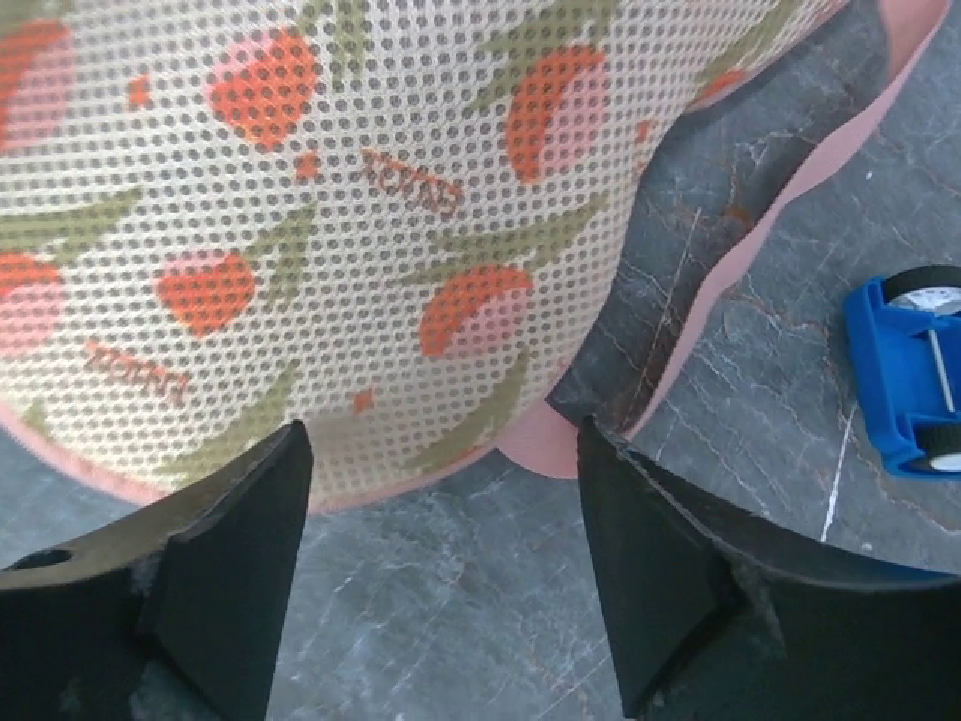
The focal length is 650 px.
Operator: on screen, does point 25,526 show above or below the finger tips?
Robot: below
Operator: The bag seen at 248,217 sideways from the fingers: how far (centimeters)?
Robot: left 4.1
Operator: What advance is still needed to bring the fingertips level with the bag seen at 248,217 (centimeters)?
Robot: 2.9
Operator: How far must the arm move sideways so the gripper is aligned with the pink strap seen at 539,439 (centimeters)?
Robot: right 3.1
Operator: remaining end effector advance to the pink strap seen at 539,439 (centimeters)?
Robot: 3.2
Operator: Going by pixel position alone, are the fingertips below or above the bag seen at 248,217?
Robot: below
